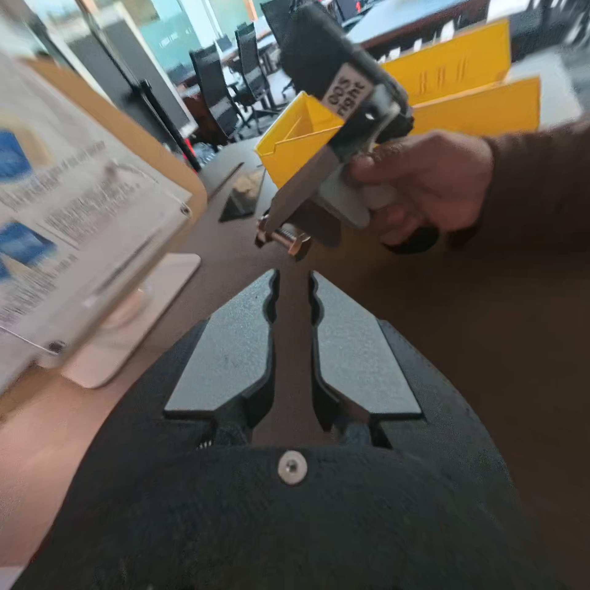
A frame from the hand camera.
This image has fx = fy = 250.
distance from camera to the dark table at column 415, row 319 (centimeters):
21.4
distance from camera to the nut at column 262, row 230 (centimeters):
15.8
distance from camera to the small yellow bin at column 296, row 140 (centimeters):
29.3
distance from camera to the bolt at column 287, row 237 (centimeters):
15.5
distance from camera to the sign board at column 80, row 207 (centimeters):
25.5
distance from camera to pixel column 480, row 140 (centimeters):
17.9
